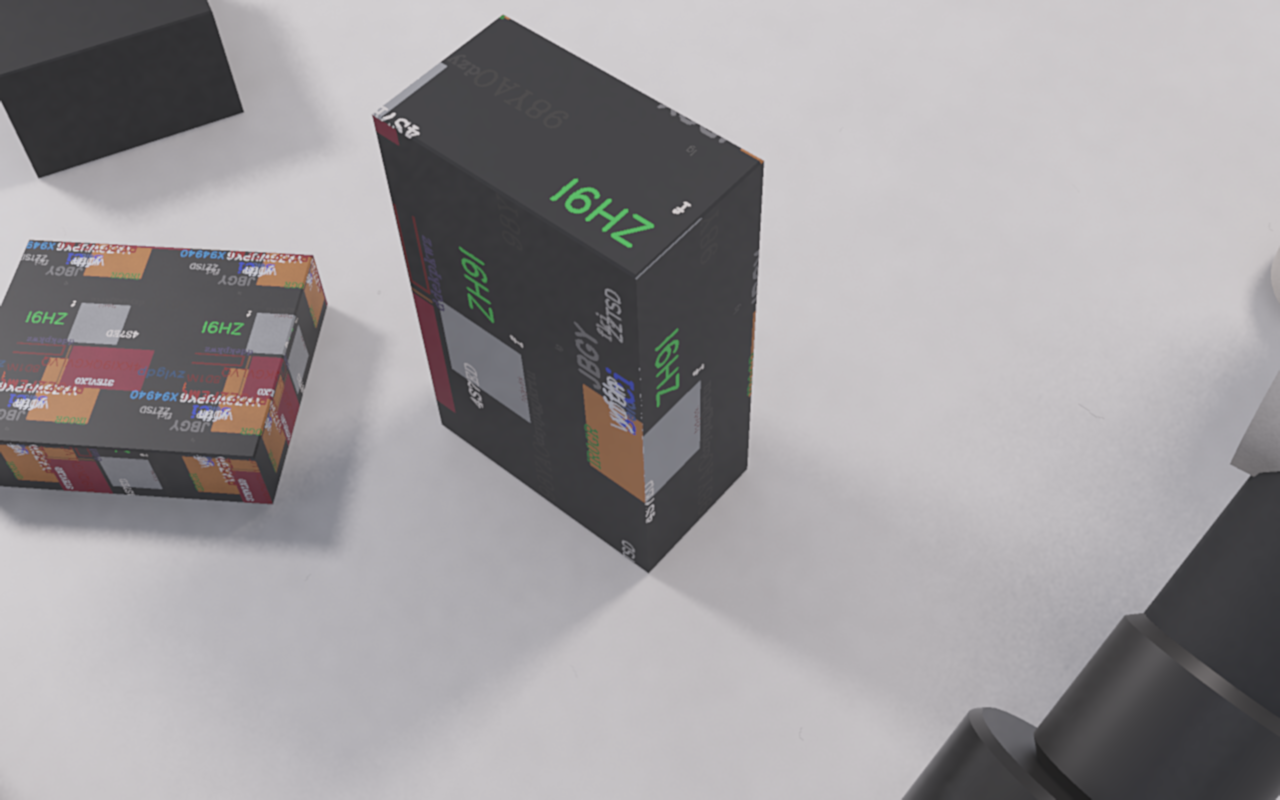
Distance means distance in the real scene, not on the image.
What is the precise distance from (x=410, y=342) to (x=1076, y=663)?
0.943 ft

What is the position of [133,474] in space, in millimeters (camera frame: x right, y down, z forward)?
(-189, 28, 577)

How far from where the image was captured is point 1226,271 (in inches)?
25.28

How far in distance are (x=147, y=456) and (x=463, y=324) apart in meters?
0.134

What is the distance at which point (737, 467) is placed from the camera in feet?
1.901

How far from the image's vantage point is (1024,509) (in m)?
0.577

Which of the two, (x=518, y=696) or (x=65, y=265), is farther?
(x=65, y=265)

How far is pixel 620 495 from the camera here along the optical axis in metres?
0.535

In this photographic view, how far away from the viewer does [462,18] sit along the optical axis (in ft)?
2.456

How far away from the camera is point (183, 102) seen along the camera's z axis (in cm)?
69.4

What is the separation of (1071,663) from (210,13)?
442mm

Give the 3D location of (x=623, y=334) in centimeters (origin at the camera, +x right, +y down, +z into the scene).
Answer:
(-0.5, -1.9, 45.6)

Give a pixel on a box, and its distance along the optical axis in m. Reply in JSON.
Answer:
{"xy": [154, 369], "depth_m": 0.585}

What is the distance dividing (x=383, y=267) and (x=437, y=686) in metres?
0.198

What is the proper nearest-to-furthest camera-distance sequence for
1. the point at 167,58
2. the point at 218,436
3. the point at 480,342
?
the point at 480,342
the point at 218,436
the point at 167,58

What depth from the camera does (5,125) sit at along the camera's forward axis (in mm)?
713

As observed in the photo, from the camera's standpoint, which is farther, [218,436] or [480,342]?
[218,436]

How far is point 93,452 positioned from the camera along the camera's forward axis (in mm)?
567
